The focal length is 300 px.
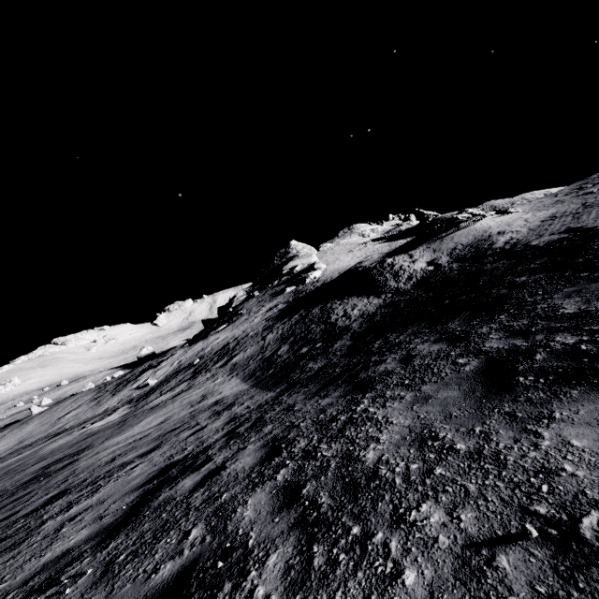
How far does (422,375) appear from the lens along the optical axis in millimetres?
4715

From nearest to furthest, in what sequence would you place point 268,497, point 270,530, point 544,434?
point 544,434
point 270,530
point 268,497

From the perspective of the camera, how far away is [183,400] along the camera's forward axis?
14523 millimetres

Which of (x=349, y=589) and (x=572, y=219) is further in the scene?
(x=572, y=219)

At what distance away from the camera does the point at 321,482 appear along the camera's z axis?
9.47 ft

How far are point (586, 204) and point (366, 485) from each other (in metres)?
20.2

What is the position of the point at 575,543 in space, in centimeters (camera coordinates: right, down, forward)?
(130, 115, 141)

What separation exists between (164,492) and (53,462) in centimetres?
1036

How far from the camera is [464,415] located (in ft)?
9.86

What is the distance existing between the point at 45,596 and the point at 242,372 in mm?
13665

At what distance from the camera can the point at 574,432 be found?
2121 millimetres

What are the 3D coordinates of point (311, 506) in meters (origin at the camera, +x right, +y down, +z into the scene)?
(0.10, 1.78, 2.57)

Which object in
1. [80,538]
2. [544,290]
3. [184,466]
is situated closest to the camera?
[80,538]

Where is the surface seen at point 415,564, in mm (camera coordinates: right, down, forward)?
(635, 1458, 1646)

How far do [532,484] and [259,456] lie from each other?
3.37 meters

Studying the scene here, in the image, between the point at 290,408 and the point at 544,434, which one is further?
the point at 290,408

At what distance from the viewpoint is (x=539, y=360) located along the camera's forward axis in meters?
3.46

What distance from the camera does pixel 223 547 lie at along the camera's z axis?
251 cm

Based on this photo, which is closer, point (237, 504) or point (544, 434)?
point (544, 434)

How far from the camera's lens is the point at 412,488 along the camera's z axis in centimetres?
227

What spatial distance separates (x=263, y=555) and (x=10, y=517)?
25.5ft

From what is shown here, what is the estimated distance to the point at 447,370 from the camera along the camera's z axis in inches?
176

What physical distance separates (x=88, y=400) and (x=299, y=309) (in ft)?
76.6
